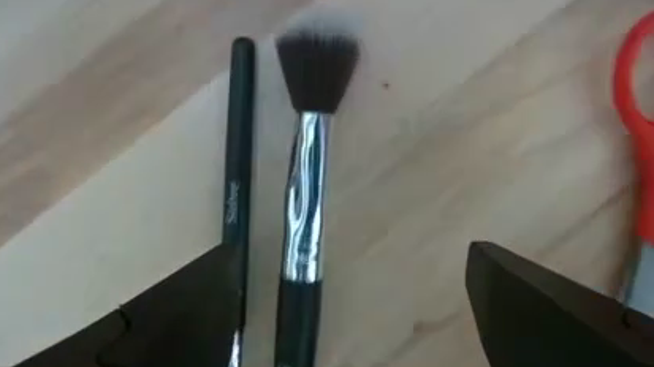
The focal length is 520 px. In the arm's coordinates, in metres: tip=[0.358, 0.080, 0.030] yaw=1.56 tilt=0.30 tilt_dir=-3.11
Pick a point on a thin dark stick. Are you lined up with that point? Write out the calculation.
Thin dark stick: pixel (235, 152)
Spot straight below the gripper: (353, 231)
Error right in the picture ≈ -0.033 m
Error up in the picture ≈ 0.023 m
Picture right, in the arm's axes = (cos(yaw), sin(yaw)) = (cos(1.56), sin(1.56)) = (0.011, 1.000)
Picture up, in the arm's axes = (-sin(yaw), cos(yaw)) = (-1.000, 0.011)
Move = error right · picture right + error up · picture up = -0.033 · (0.011, 1.000) + 0.023 · (-1.000, 0.011) = (-0.023, -0.033) m
New position = tip + move = (0.358, 0.080) + (-0.023, -0.033) = (0.335, 0.047) m
Length of the move = √((-0.023)² + (-0.033)²) = 0.040 m
Lined up (within 0.02 m)? 0.040 ≥ 0.02, so no
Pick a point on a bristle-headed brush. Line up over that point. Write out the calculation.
Bristle-headed brush: pixel (306, 182)
Spot straight below the gripper: (353, 231)
Error right in the picture ≈ -0.013 m
Error up in the picture ≈ 0.014 m
Picture right, in the arm's axes = (cos(yaw), sin(yaw)) = (cos(1.56), sin(1.56)) = (0.011, 1.000)
Picture up, in the arm's axes = (-sin(yaw), cos(yaw)) = (-1.000, 0.011)
Move = error right · picture right + error up · picture up = -0.013 · (0.011, 1.000) + 0.014 · (-1.000, 0.011) = (-0.014, -0.013) m
New position = tip + move = (0.358, 0.080) + (-0.014, -0.013) = (0.344, 0.067) m
Length of the move = √((-0.014)² + (-0.013)²) = 0.019 m
Lined up already (within 0.02 m)? 0.019 < 0.02, so yes
